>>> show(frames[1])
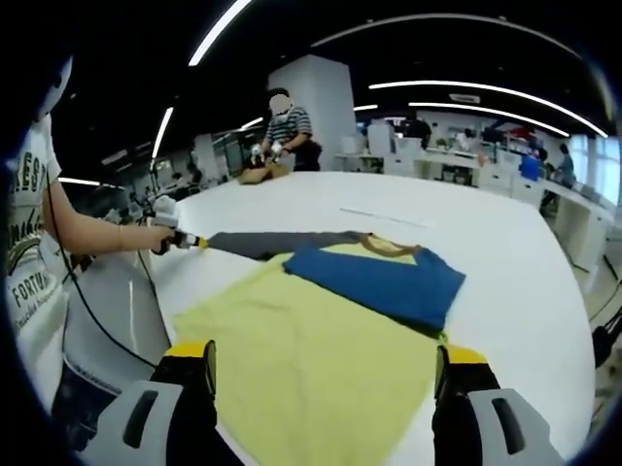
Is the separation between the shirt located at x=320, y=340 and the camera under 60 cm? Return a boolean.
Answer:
true
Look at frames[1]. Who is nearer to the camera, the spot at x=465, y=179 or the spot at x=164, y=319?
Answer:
the spot at x=164, y=319
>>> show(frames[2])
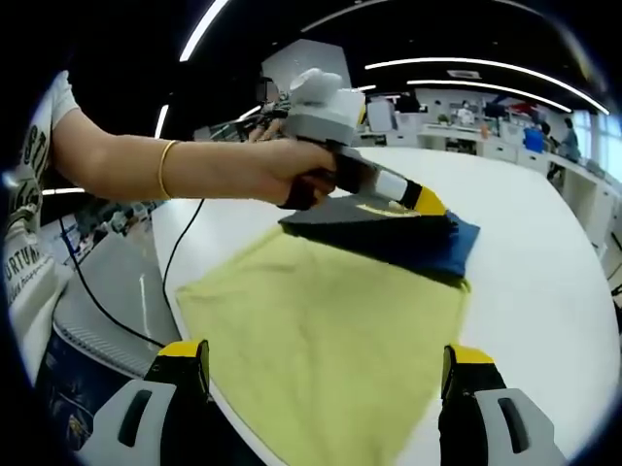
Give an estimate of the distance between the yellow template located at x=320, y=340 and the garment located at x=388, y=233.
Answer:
18.0 cm
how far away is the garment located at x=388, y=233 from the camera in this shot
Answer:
28.8 cm
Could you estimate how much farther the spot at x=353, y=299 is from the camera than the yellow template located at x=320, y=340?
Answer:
3.5 cm
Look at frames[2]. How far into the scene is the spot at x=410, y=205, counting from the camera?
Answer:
18.2 cm
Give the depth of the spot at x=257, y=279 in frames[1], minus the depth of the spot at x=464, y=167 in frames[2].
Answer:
-19.8 cm
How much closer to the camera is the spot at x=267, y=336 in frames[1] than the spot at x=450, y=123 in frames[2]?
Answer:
341.8 cm
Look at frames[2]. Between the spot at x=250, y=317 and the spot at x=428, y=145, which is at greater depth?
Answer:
the spot at x=428, y=145
